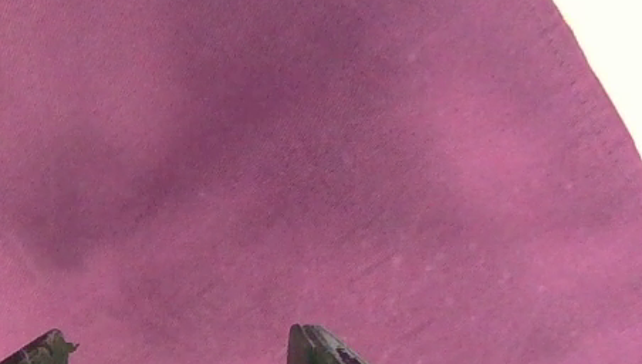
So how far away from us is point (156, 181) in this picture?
The camera is 168 millimetres from point (156, 181).
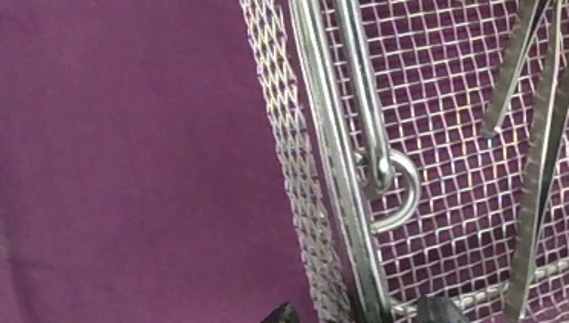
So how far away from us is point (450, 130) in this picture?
The camera is 195 millimetres from point (450, 130).
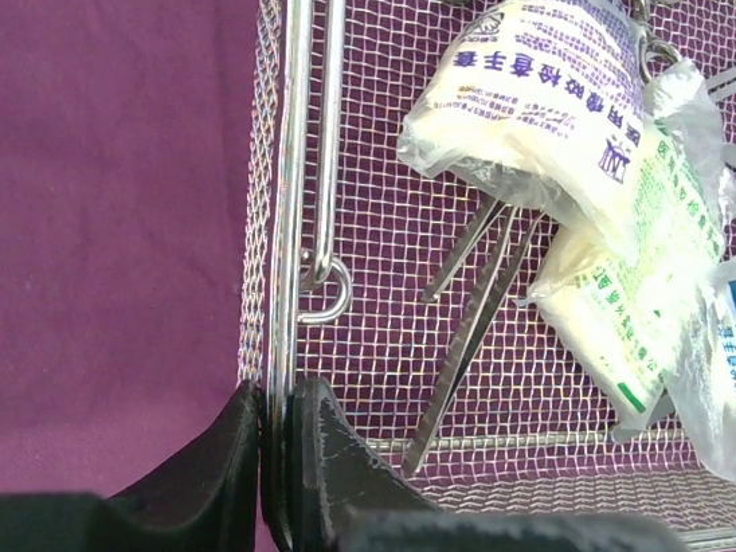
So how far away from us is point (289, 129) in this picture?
The camera is 129 millimetres from point (289, 129).
